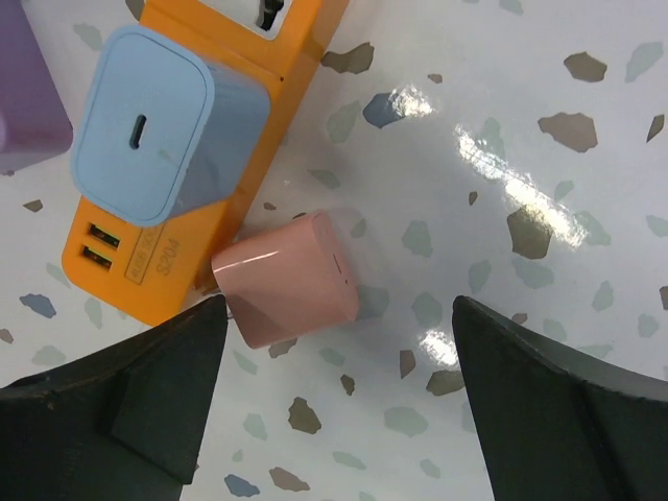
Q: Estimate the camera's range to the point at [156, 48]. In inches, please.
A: It's roughly 3.4 inches from the lens.
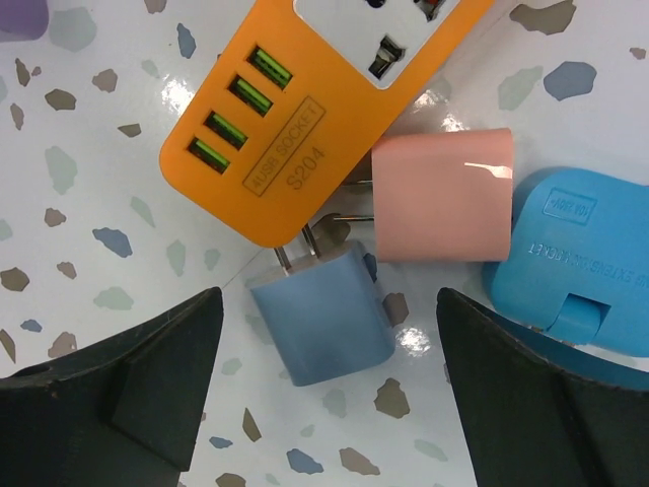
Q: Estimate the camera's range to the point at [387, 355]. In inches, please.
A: It's roughly 5.6 inches from the lens.
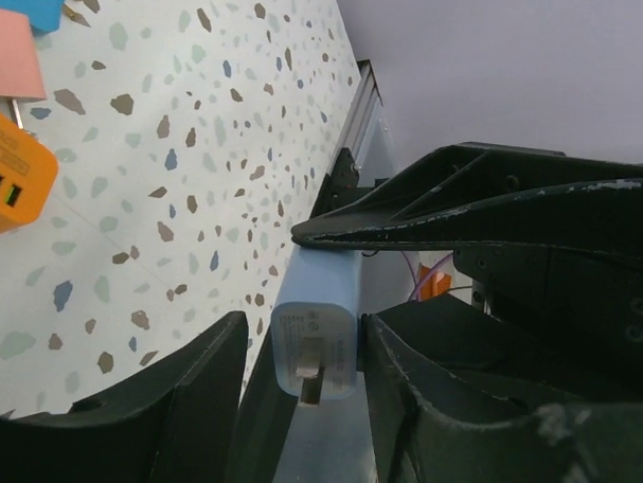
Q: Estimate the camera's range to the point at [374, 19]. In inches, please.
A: It's roughly 26.3 inches from the lens.
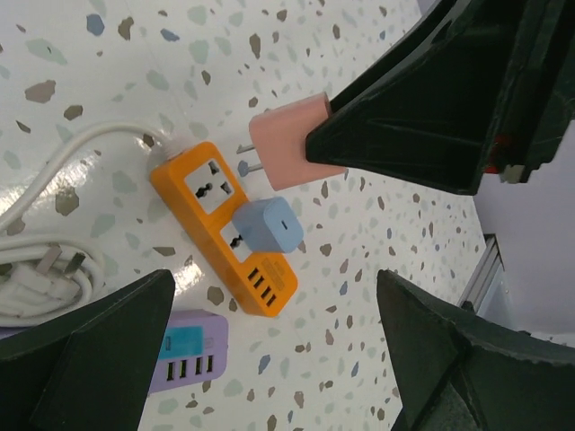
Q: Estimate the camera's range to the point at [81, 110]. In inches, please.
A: It's roughly 9.6 inches from the lens.
